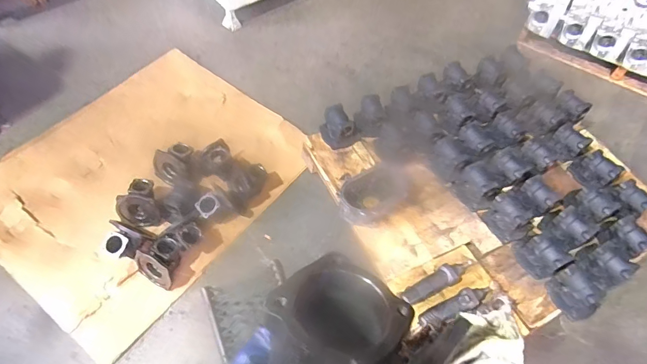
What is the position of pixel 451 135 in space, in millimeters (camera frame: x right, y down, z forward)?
(534, -195, 1670)

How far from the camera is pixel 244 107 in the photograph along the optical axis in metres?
1.879

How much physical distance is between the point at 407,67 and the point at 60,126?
1.644 m

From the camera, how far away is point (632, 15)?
6.121ft

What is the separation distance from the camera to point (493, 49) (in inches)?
84.96

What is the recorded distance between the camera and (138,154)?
1756 mm

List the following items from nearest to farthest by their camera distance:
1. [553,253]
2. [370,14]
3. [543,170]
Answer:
[553,253]
[543,170]
[370,14]

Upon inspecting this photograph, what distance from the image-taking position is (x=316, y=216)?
1599mm

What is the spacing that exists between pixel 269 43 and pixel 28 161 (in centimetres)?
122.7

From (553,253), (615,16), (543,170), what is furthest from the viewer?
(615,16)

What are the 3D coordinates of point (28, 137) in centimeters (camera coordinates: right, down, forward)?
(-125.3, -19.0, 170.3)

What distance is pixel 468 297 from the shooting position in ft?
4.323

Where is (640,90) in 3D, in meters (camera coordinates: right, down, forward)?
(1.581, -0.458, 2.003)

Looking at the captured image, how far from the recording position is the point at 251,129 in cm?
182.6

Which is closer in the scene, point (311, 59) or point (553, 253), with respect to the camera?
point (553, 253)

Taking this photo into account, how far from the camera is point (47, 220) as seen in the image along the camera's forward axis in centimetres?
157.6

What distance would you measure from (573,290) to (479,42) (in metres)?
1.389

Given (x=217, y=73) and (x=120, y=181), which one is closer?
(x=120, y=181)

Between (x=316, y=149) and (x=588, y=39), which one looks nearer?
(x=316, y=149)

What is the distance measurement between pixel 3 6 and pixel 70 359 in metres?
1.795

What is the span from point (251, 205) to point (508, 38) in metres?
1.677

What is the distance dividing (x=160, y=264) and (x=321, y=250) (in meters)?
0.570

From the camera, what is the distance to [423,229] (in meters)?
1.570
